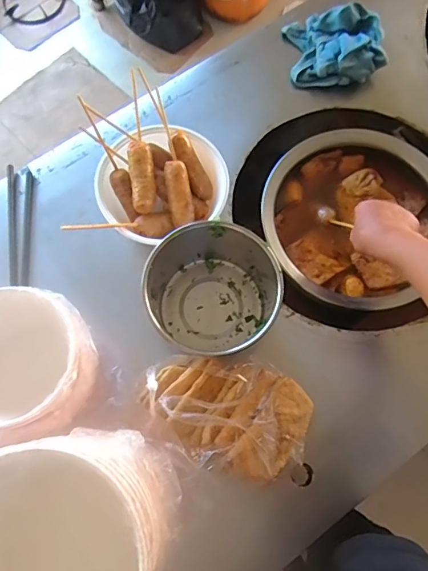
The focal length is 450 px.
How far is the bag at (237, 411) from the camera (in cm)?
52.0
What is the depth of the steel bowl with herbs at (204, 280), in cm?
57.0
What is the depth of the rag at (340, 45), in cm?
71.1
